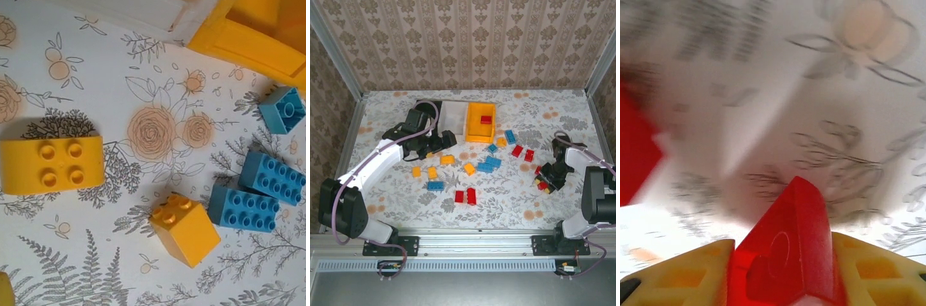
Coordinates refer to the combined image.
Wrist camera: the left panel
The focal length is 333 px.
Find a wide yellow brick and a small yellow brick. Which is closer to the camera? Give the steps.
Wide yellow brick: pixel (53, 165), depth ≈ 19.5 cm
Small yellow brick: pixel (185, 228), depth ≈ 23.4 cm
Comparison: 19.5 < 23.4
Closer to the camera: wide yellow brick
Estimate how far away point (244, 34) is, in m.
0.229
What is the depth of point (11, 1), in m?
0.192
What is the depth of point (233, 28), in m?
0.222
